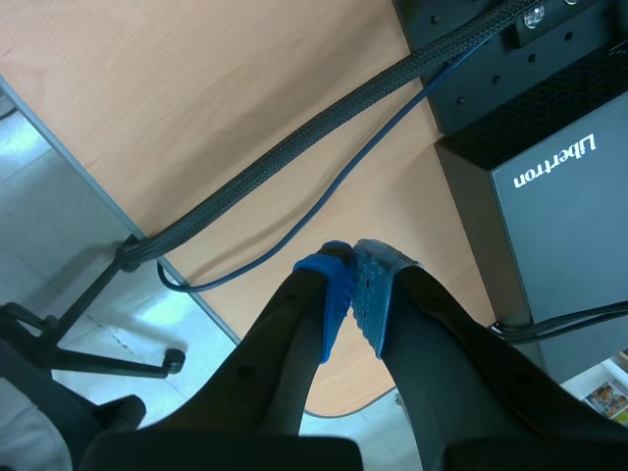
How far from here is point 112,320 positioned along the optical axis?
120.8 centimetres

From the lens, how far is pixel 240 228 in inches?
12.15

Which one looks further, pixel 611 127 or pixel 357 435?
pixel 357 435

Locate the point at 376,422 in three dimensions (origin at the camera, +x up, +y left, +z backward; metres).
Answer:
(-0.769, -0.252, -1.646)

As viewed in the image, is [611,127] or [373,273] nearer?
[373,273]

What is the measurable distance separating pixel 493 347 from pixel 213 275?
0.276 metres

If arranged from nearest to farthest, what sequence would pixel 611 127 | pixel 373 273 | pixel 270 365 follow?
pixel 270 365, pixel 373 273, pixel 611 127

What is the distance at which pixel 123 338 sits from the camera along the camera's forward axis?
4.085 feet

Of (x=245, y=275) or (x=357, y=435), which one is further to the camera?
(x=357, y=435)

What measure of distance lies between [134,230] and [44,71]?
117mm

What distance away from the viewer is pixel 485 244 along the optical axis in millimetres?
324

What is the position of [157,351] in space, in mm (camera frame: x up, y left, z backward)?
(-367, 540, -1295)

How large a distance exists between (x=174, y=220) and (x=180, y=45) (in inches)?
4.82

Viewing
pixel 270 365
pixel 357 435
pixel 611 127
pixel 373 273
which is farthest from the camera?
pixel 357 435

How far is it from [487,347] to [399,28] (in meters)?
0.260

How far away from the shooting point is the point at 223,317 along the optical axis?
1.126 feet

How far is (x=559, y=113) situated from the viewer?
25.7 cm

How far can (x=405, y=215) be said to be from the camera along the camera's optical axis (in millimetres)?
337

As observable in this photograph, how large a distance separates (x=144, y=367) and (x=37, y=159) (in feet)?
2.231

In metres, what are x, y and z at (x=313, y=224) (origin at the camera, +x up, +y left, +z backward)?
(0.016, 0.003, -0.322)

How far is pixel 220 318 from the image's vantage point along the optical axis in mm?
343

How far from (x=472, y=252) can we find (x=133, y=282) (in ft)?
3.512

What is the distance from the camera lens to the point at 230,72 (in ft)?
0.850
